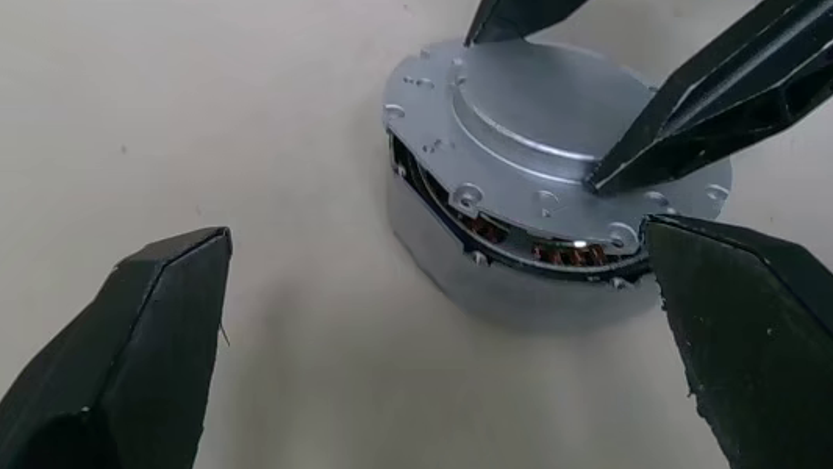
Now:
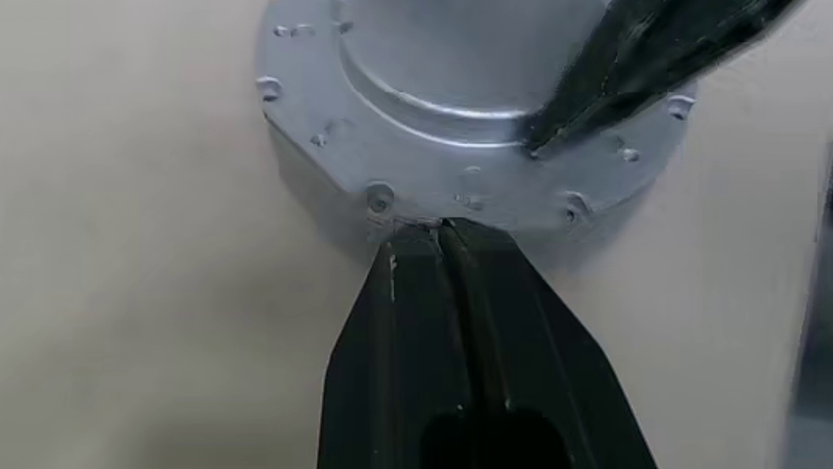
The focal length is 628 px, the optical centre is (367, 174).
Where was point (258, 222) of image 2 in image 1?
[366, 229]
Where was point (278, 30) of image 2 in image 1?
[407, 78]
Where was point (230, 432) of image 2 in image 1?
[337, 377]
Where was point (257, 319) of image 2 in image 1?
[361, 300]
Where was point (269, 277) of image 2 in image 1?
[372, 270]
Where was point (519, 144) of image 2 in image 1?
[584, 182]
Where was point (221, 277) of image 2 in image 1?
[334, 265]
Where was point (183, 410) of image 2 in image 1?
[301, 356]
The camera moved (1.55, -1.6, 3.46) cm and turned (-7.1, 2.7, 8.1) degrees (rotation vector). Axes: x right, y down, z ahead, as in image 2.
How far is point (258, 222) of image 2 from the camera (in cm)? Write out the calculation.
Same point in image 1: (366, 229)
Lens distortion: small
Corrected for the turn = (366, 229) rotated by (7.1, -2.7, -8.1) degrees = (339, 153)
Parallax in x = 339 − 258 = 81 px
Pixels from centre = 339 − 367 = -28 px
Depth = (focal length × move right − pixels from centre × move ahead) / parallax = (628 × 1.55 − (-28) × 3.46) / 81 = (973.4 − (-96.88)) / 81 = 1070.28 / 81 = 13.2 cm
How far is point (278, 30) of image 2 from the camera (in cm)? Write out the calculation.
Same point in image 1: (407, 78)
Lens distortion: small
Corrected for the turn = (407, 78) rotated by (7.1, -2.7, -8.1) degrees = (358, -6)
Parallax in x = 358 − 278 = 80 px
Pixels from centre = 358 − 367 = -9 px
Depth = (focal length × move right − pixels from centre × move ahead) / parallax = (628 × 1.55 − (-9) × 3.46) / 80 = (973.4 − (-31.14)) / 80 = 1004.54 / 80 = 12.6 cm
